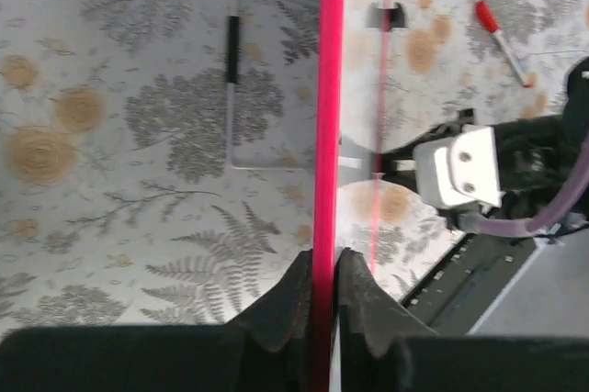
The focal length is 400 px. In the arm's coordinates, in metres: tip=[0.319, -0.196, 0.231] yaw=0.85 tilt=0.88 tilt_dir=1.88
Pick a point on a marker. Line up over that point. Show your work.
Marker: at (484, 14)
Where the gripper would land: (198, 199)
Error right in the image: about 0.337 m
Error up in the image: about 0.203 m
Image right, in the arm's axes = (cos(yaw), sin(yaw)) = (cos(0.85), sin(0.85)) = (0.660, 0.751)
Image up, in the arm's axes = (-sin(yaw), cos(yaw)) = (-0.751, 0.660)
Move = error right * image right + error up * image up = 0.337 * (0.660, 0.751) + 0.203 * (-0.751, 0.660) = (0.070, 0.387) m
Target = tip + move = (0.319, -0.196) + (0.070, 0.387) = (0.389, 0.191) m
Distance to move = sqrt(0.070^2 + 0.387^2) = 0.393 m
Already lined up (within 0.02 m)? 0.393 >= 0.02, so no
